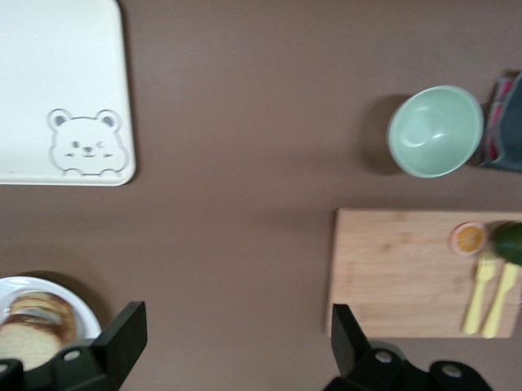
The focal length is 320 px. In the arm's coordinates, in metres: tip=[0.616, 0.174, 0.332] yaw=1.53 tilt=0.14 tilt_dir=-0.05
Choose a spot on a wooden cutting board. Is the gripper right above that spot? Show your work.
Wooden cutting board: at (397, 274)
Where the gripper would land: (254, 179)
Error right in the image ≈ 0.237 m
Error up in the image ≈ -0.163 m
Image right, in the arm's axes = (cos(yaw), sin(yaw)) = (cos(1.53), sin(1.53)) = (0.041, 0.999)
Image up, in the arm's axes = (-sin(yaw), cos(yaw)) = (-0.999, 0.041)
Move = error right × image right + error up × image up = 0.237 × (0.041, 0.999) + (-0.163) × (-0.999, 0.041) = (0.173, 0.230) m
Goal = tip + move = (0.616, 0.174) + (0.173, 0.230) = (0.789, 0.404) m
Length of the move = √(0.173² + 0.230²) = 0.288 m
Lined up (within 0.02 m)? 0.288 ≥ 0.02, so no
